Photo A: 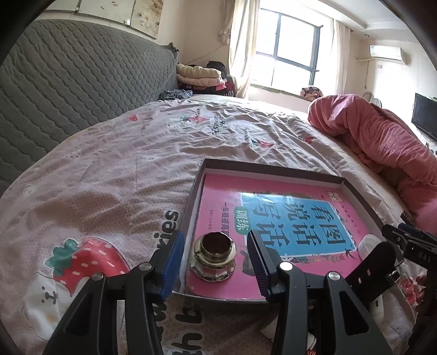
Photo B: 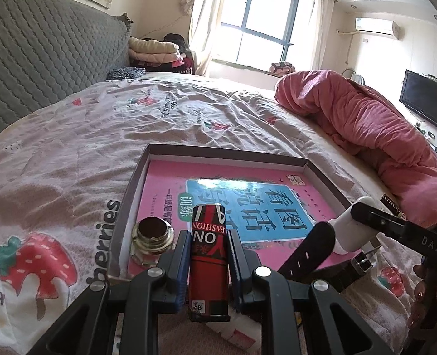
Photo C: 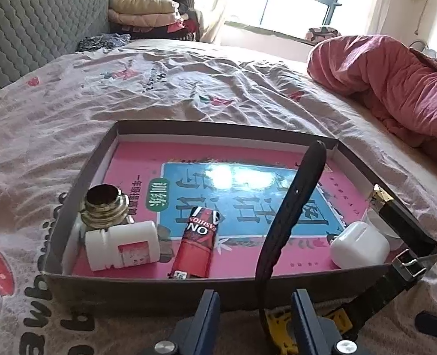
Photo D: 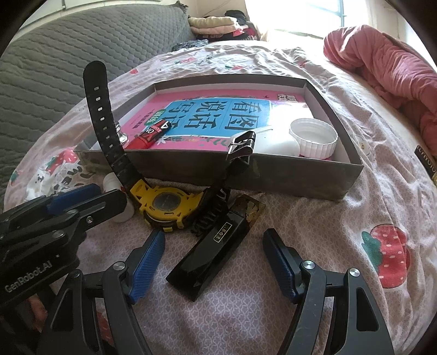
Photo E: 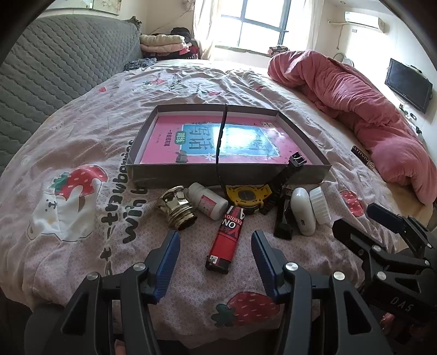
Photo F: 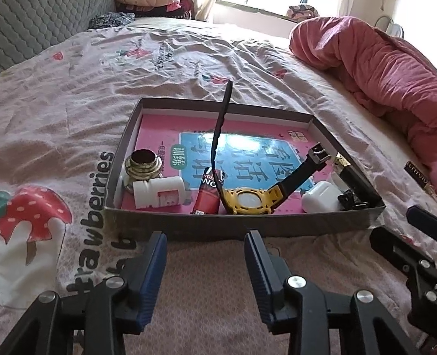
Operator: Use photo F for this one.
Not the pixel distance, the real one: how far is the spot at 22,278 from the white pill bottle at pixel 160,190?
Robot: roughly 6.0 inches
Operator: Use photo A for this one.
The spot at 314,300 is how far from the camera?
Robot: roughly 2.5 inches
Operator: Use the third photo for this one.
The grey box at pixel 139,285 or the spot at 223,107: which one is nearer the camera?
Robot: the grey box at pixel 139,285
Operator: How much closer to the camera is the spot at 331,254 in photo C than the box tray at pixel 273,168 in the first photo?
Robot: 4.2 inches
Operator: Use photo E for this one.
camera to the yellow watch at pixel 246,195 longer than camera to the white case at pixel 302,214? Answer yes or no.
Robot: yes
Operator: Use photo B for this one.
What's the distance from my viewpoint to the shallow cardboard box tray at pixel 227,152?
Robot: roughly 12.5 inches
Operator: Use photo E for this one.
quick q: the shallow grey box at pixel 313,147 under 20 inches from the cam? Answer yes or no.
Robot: yes
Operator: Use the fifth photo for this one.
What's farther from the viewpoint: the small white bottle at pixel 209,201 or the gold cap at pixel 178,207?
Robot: the small white bottle
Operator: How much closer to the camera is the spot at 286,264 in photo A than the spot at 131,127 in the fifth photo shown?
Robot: 8.9 inches
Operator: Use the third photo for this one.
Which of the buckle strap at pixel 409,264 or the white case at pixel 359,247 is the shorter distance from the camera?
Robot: the buckle strap
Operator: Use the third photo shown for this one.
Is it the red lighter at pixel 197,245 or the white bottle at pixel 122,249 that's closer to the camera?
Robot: the white bottle
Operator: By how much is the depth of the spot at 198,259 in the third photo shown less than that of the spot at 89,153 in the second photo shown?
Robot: 4.3 inches
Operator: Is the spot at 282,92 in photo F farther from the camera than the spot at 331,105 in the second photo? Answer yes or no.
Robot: no
